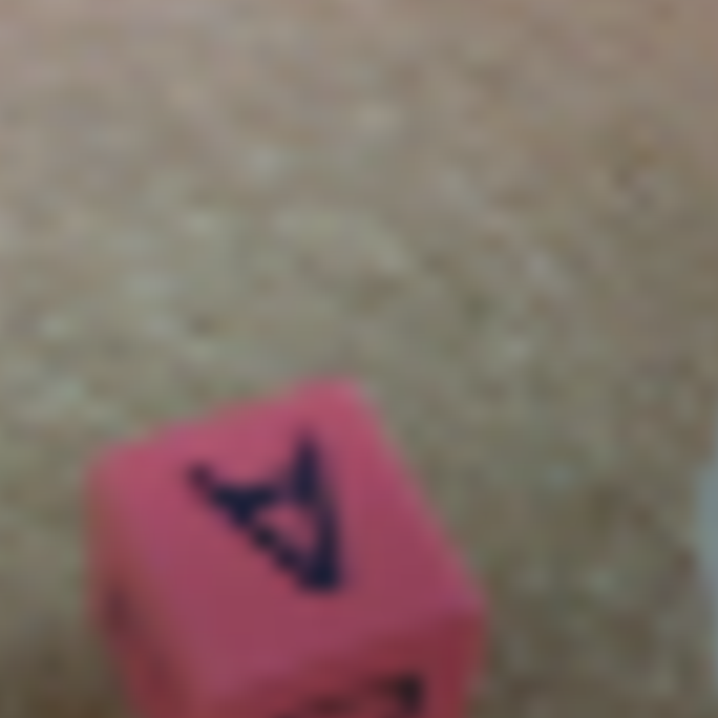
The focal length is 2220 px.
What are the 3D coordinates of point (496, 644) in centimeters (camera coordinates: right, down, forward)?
(1.8, 3.7, 28.5)

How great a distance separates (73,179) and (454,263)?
0.057 m

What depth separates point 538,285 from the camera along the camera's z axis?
32.5 centimetres

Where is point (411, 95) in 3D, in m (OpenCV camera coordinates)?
(0.008, -0.041, 0.348)

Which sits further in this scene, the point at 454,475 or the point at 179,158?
the point at 179,158

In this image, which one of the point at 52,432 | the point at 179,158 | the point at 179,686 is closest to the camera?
the point at 179,686

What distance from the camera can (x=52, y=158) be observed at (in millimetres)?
332

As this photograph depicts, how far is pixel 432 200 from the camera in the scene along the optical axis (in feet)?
1.096

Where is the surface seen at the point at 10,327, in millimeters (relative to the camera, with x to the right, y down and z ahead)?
(-49, -4, 310)

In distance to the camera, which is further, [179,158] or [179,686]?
[179,158]

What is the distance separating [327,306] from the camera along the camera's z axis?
1.046 feet

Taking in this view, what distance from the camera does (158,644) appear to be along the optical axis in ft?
0.811

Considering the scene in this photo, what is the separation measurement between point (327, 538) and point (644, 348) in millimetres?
85

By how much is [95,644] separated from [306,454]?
43 mm

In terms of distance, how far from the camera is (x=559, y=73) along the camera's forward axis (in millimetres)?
354

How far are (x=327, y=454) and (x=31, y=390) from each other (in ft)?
0.203

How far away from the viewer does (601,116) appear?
1.145ft

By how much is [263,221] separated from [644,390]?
0.199 ft

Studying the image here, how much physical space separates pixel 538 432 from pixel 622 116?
0.214 ft

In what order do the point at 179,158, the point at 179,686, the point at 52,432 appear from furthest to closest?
the point at 179,158, the point at 52,432, the point at 179,686

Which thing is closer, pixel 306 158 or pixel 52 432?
pixel 52 432

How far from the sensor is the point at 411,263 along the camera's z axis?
1.068 ft

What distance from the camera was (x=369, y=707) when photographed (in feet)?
0.834
